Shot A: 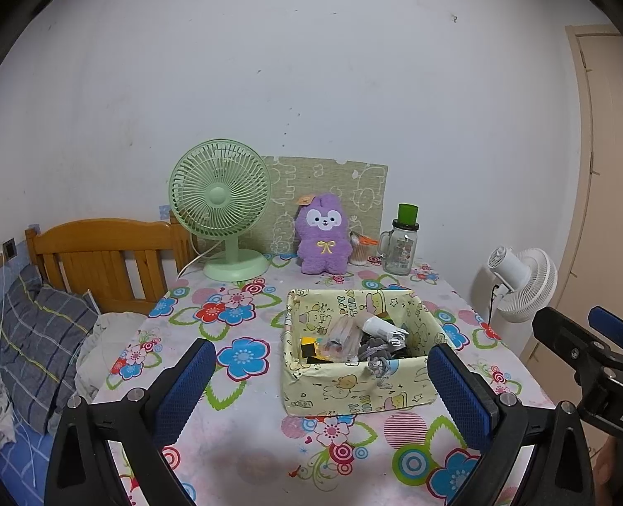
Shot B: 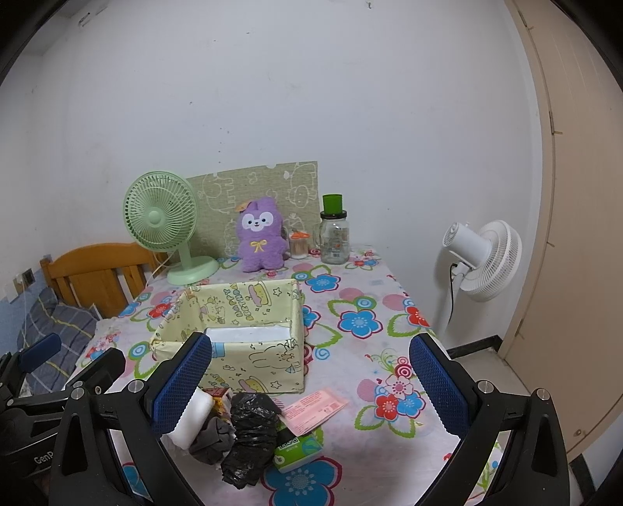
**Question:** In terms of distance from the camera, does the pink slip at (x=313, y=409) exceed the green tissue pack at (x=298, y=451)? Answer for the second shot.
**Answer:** yes

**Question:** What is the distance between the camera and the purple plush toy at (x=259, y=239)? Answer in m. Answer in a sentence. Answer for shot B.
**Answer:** Measured from the camera, the purple plush toy at (x=259, y=239) is 0.639 metres away.

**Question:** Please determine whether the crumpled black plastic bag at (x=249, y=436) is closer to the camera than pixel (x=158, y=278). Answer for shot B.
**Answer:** yes

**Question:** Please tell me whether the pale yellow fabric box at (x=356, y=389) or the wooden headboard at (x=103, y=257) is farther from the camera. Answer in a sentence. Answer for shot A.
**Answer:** Of the pair the pale yellow fabric box at (x=356, y=389) and the wooden headboard at (x=103, y=257), the one farther out is the wooden headboard.

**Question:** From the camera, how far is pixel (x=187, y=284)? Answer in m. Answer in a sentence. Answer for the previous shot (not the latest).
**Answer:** The distance between the lens and pixel (x=187, y=284) is 0.557 metres.

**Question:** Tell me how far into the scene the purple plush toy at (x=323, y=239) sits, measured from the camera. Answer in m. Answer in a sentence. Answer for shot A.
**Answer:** The purple plush toy at (x=323, y=239) lies at roughly 0.628 metres from the camera.

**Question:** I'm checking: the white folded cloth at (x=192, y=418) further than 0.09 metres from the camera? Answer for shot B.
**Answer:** yes

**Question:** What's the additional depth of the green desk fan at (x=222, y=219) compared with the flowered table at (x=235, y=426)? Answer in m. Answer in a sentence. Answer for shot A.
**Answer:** The green desk fan at (x=222, y=219) is more remote from the camera than the flowered table at (x=235, y=426) by 0.254 metres.

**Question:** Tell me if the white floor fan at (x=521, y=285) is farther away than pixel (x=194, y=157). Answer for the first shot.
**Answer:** yes

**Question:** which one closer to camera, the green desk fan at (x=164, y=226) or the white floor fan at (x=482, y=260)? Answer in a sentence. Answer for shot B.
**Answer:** In the comparison between the green desk fan at (x=164, y=226) and the white floor fan at (x=482, y=260), the closer to the camera is the green desk fan.

